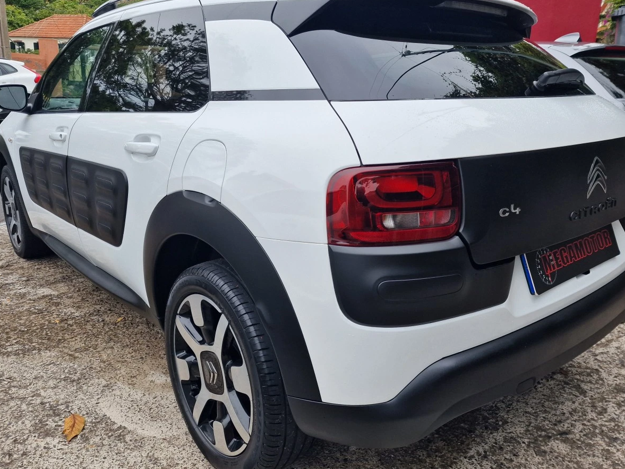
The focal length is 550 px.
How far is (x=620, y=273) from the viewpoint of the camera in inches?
82.1

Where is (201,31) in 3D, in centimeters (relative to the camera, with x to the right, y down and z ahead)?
(-43, -79, 215)

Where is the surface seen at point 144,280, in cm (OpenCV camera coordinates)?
(-73, 20, 242)

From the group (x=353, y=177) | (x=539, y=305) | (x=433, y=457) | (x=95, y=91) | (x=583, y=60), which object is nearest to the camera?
(x=353, y=177)

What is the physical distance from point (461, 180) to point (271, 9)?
0.92m

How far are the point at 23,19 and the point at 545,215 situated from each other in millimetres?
75180

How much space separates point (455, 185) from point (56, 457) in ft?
6.07

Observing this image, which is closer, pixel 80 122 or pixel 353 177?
pixel 353 177

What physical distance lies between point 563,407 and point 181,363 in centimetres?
167

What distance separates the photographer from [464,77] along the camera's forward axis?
1806mm

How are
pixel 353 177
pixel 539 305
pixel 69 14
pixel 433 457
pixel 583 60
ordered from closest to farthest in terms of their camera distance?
pixel 353 177 → pixel 539 305 → pixel 433 457 → pixel 583 60 → pixel 69 14

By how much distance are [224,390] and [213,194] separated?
2.29 feet

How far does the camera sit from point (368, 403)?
1554mm

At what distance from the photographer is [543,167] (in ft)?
5.43

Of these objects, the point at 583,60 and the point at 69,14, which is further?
the point at 69,14

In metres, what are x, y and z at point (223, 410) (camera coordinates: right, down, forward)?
(-0.33, 0.64, 2.05)

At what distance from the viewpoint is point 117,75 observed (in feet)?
8.82

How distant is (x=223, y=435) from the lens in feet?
6.55

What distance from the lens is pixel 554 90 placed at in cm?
201

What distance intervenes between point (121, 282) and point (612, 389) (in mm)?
2401

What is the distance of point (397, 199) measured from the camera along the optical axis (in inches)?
58.3

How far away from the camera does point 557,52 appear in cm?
406

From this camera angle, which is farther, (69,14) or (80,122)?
(69,14)
